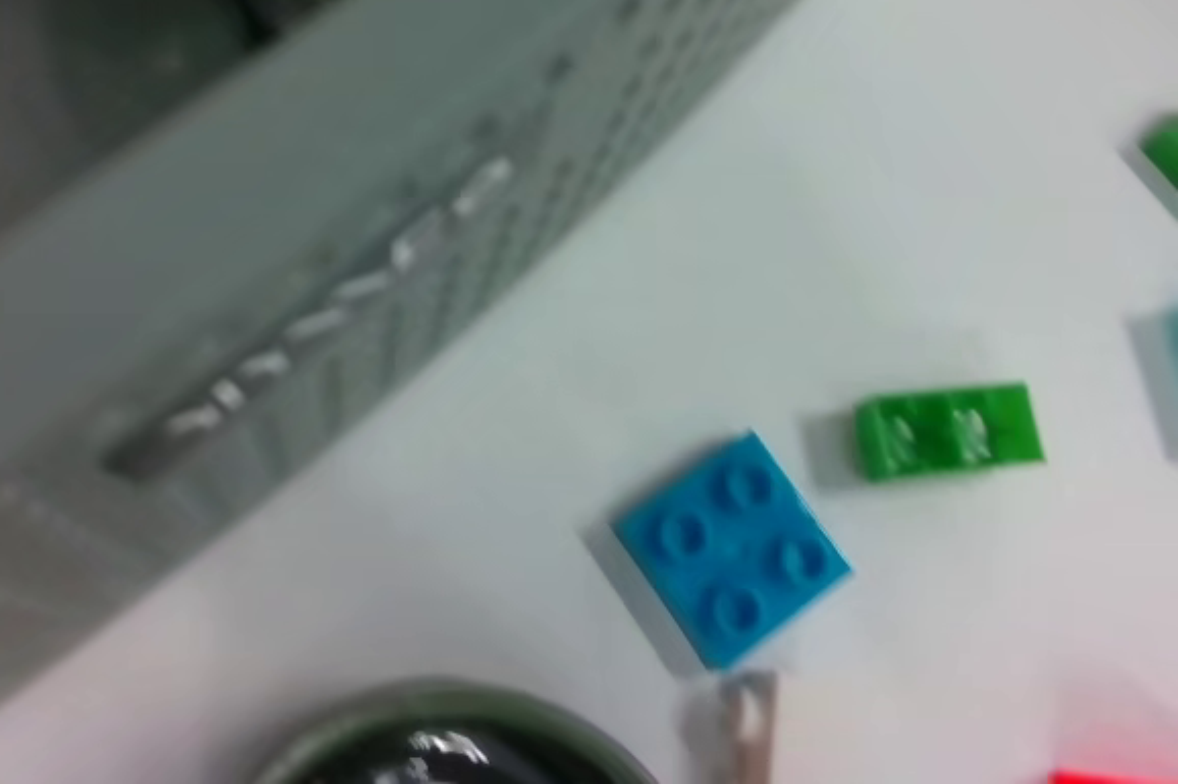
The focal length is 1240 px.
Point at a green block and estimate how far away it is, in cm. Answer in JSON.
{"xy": [950, 430], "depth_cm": 24.0}
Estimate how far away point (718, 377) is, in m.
0.250
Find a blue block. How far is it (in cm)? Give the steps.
Location: (730, 546)
Endpoints: (681, 478), (782, 623)
Span in pixels = sqrt((782 - 681)^2 + (623 - 478)^2) = 177 px
Physical span ≈ 3.2 cm
Depth = focal length * physical span / span in pixels = 1240 * 3.2 / 177 = 22.4 cm
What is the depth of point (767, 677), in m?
0.232
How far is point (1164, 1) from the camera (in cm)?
29.1
